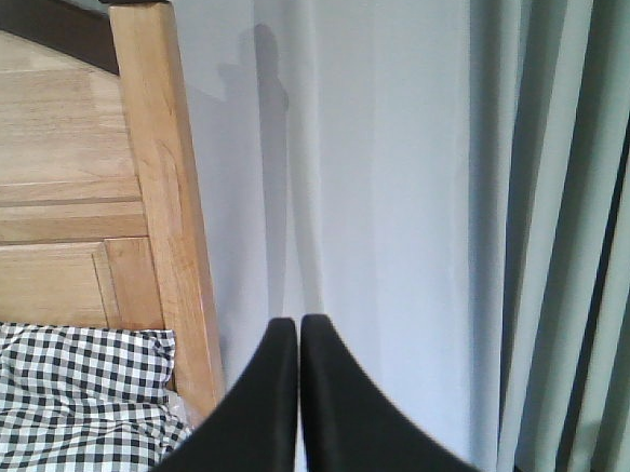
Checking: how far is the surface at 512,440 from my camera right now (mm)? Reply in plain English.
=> The depth of the surface at 512,440 is 1066 millimetres.
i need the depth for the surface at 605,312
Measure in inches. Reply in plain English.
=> The camera is separated from the surface at 605,312 by 37.2 inches.
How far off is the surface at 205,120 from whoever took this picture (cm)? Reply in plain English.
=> The surface at 205,120 lies at roughly 78.1 centimetres from the camera.
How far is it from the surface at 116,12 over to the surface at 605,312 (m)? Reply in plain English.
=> The segment joining the surface at 116,12 and the surface at 605,312 has a length of 0.883 metres.
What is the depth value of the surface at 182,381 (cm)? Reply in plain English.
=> From the viewpoint of this photo, the surface at 182,381 is 78.0 centimetres away.
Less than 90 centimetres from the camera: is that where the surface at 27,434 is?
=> yes
